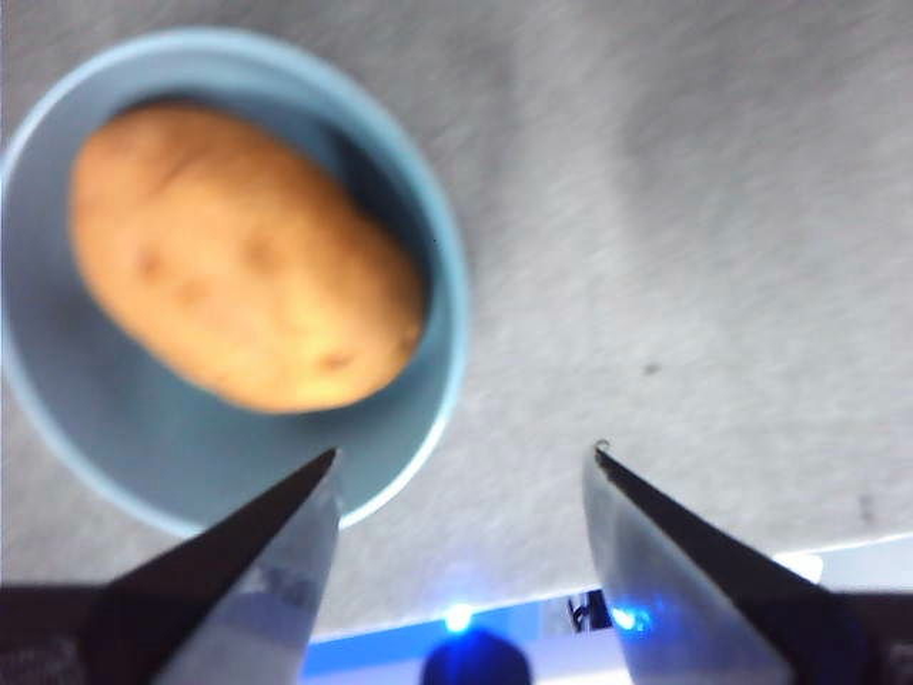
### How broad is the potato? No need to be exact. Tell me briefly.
Looks like 63 millimeters.

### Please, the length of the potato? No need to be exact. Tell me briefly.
It comes to about 92 millimeters.

